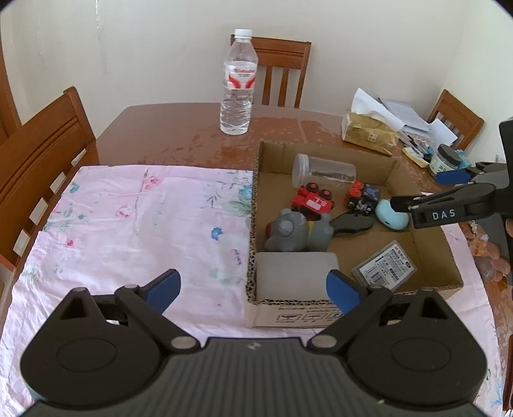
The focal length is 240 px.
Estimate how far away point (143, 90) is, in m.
1.085
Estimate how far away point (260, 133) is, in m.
0.494
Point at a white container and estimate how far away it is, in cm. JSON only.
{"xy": [328, 173], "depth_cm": 33.3}
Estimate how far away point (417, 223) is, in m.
0.170
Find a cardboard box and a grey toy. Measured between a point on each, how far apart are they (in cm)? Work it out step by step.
Cardboard box: at (426, 246), depth ≈ 27.0 cm
Grey toy: at (289, 233), depth ≈ 24.5 cm
Offset in the image plane ≈ 20.7 cm
Depth offset = 27.0 - 24.5 = 2.5 cm
Straight-line distance = √(offset in the image plane² + depth offset²) = √(20.7² + 2.5²) = 20.9 cm
